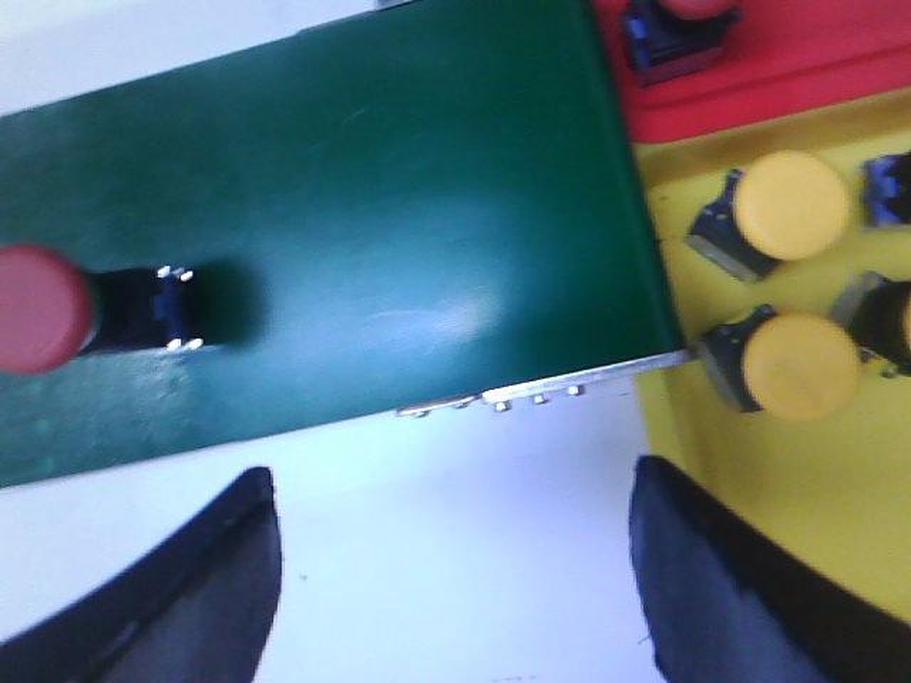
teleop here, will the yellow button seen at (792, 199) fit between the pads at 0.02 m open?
no
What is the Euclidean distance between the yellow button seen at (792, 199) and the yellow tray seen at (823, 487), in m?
0.143 m
